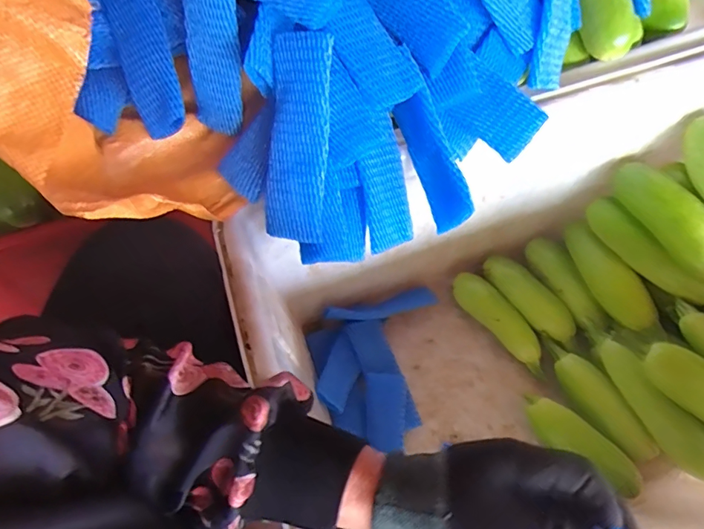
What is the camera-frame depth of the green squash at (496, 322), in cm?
76.0
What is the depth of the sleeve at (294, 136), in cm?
44.0
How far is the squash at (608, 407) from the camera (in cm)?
71.1
